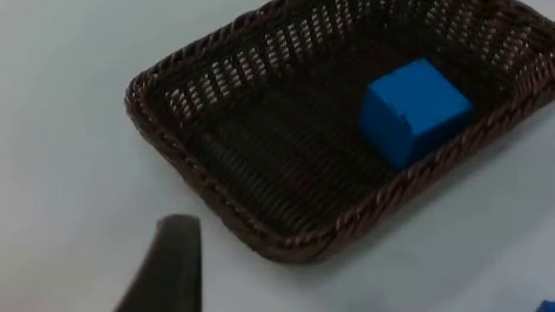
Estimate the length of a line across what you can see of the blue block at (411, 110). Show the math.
True size: about 6.7 cm
Edge pixels: (373, 144), (446, 81)
Size in the image = sqrt((446 - 373)^2 + (144 - 81)^2) = 96 px
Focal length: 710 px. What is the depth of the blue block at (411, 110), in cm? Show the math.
Distance = focal length * true size / size in the image = 710 * 6.7 / 96 = 49.6 cm
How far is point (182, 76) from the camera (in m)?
0.532
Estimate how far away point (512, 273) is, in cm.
46.6
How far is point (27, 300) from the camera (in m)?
0.472
